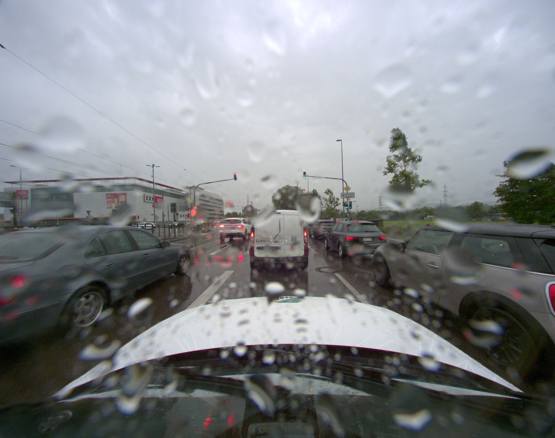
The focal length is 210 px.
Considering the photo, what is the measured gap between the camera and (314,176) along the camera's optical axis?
76.4ft

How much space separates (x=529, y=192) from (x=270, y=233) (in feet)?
132

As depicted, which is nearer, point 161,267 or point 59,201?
point 161,267

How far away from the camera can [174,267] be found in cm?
521

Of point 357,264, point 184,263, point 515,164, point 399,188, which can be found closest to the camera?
point 184,263

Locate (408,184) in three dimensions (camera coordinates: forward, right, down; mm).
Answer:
(16363, 9969, -2610)

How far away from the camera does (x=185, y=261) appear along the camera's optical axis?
18.9ft

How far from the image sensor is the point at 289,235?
19.4ft

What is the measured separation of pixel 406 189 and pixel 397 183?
3.57 feet

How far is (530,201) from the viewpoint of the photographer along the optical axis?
31.4 m

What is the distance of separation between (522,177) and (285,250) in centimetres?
4181

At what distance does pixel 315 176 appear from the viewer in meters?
23.3

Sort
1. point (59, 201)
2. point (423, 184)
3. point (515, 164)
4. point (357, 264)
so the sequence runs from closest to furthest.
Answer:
point (357, 264), point (423, 184), point (59, 201), point (515, 164)

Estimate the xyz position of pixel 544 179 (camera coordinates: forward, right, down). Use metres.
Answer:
(27.22, 34.51, -4.91)

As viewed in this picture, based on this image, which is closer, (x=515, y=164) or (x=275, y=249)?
(x=275, y=249)

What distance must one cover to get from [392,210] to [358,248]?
16856mm

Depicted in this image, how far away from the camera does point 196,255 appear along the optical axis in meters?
23.0

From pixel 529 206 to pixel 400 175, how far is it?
2598 centimetres

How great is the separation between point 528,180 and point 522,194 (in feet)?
15.3

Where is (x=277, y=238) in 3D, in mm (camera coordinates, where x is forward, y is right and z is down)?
(5880, -105, 591)

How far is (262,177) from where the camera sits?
586 cm

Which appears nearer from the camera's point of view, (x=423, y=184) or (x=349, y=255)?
(x=349, y=255)

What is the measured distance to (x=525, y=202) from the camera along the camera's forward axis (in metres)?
30.6
